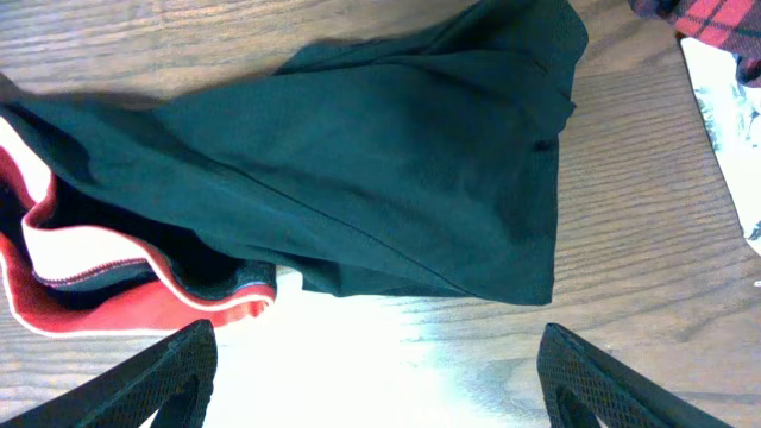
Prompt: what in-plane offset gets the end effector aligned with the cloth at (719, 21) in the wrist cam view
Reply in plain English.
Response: Depth aside, aligning with the cloth at (719, 21) needs a move of 18.4 cm right and 7.9 cm up.

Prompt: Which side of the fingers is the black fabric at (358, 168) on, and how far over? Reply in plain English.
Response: The left/right gap between the gripper fingers and the black fabric at (358, 168) measures 1.2 cm left.

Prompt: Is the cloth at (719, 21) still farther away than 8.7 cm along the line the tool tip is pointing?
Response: yes

